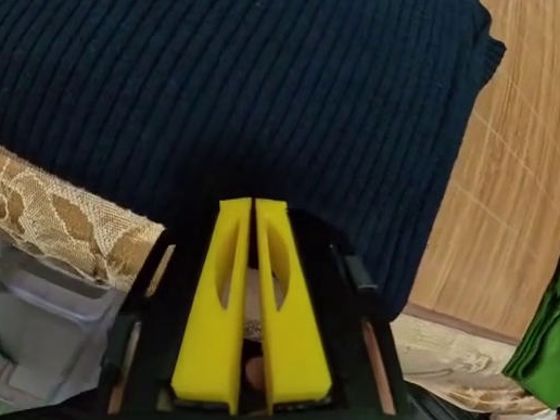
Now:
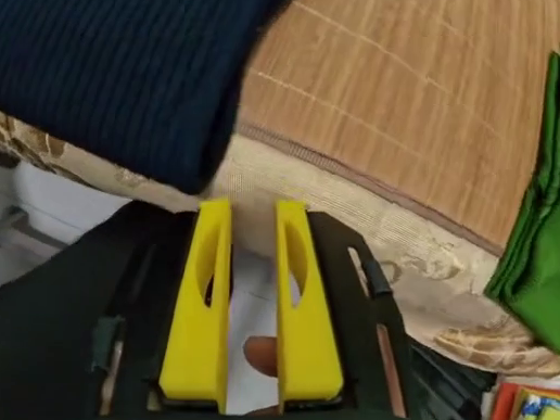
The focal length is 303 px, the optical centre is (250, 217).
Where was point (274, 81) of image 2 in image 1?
hidden
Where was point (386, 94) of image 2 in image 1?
[479, 243]
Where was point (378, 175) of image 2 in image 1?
[459, 312]
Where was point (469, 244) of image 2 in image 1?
[500, 344]
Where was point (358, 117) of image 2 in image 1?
[457, 268]
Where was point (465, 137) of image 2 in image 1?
[517, 264]
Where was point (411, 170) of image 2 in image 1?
[480, 302]
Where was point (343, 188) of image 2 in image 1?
[435, 327]
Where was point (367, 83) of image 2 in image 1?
[469, 235]
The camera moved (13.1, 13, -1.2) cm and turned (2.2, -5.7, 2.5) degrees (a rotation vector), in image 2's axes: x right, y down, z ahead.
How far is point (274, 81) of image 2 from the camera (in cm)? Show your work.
Match in image 1: hidden, so can't triangulate
Estimated depth ≈ 22.5 cm
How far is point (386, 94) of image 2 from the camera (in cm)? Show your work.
Match in image 1: (479, 243)
Lens distortion: too large to triangulate
Estimated depth ≈ 23.6 cm
